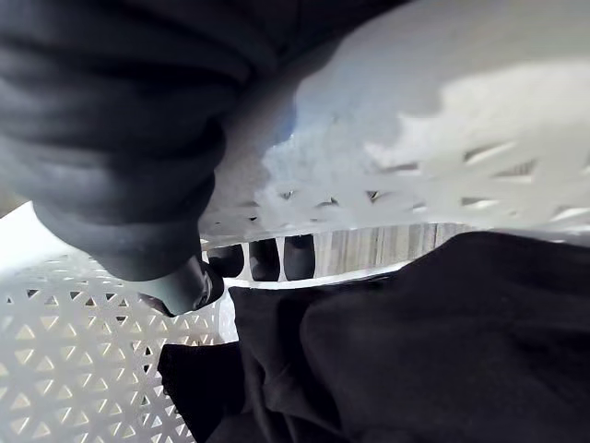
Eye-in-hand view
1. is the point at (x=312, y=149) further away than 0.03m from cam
Yes.
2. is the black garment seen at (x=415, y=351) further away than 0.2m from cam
No.
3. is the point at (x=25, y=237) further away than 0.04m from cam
Yes.
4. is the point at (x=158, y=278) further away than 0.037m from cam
Yes.
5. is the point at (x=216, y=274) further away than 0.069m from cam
Yes.
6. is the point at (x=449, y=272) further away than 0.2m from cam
No.
